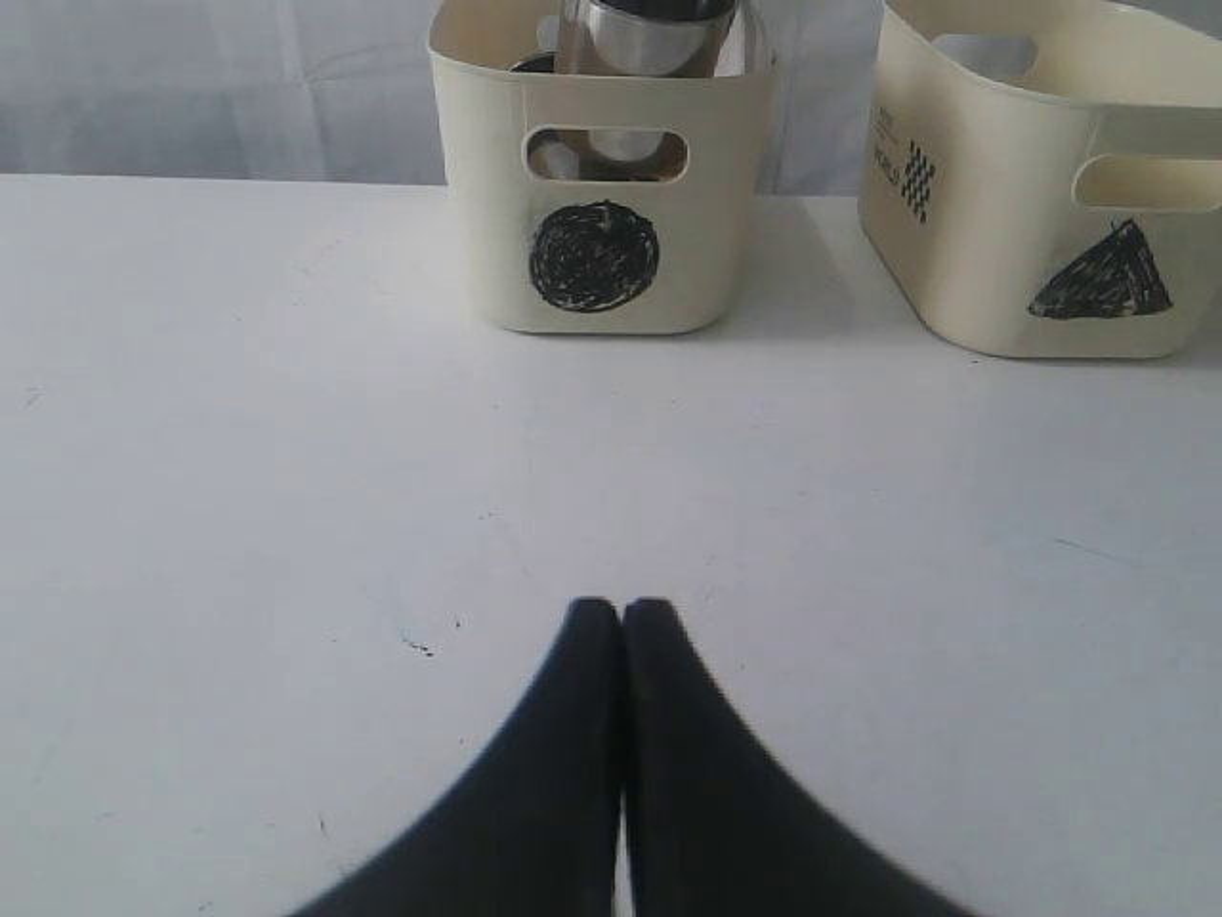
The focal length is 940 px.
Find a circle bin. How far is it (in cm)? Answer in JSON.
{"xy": [594, 255], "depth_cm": 48.3}
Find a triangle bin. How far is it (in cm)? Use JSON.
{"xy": [1100, 279], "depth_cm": 47.9}
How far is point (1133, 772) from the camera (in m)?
0.303
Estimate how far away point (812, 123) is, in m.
0.757
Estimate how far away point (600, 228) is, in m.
0.474
